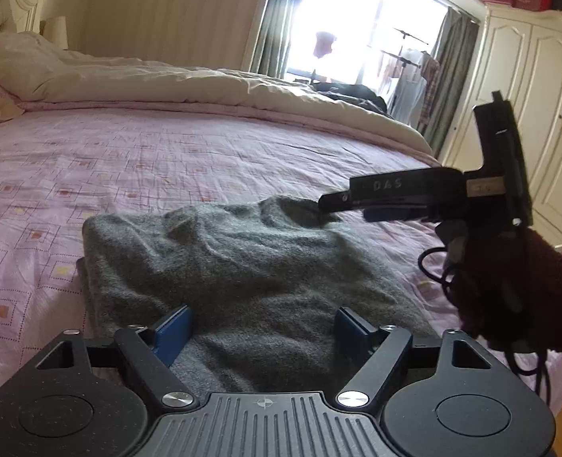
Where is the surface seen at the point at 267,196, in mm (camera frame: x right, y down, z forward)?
(-17, -39, 356)

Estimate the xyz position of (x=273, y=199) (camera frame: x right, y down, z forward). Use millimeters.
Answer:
(-7, -26, 270)

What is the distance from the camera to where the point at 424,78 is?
2.051 metres

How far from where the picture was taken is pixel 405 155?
0.962 metres

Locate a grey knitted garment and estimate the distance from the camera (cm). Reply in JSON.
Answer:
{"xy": [236, 265], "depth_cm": 16.9}

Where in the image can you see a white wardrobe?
(539, 97)

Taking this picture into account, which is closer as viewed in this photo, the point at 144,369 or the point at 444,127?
the point at 144,369

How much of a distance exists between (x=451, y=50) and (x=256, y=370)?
130.98 inches

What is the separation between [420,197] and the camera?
17.0 cm

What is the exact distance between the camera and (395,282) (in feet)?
0.647

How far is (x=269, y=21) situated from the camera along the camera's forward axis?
207.2cm

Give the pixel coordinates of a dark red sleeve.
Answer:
(515, 297)

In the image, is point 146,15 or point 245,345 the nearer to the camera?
point 245,345

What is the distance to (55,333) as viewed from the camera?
0.127 meters

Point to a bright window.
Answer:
(355, 37)

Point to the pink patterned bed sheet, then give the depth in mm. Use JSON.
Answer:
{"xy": [108, 169], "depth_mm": 324}

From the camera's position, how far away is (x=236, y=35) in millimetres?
1863

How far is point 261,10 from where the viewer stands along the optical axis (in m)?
1.770

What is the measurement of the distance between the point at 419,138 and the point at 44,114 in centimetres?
128.4

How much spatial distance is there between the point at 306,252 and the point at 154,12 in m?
2.471

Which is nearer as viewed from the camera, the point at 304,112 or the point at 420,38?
the point at 304,112

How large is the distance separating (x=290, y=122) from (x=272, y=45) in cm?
185.4
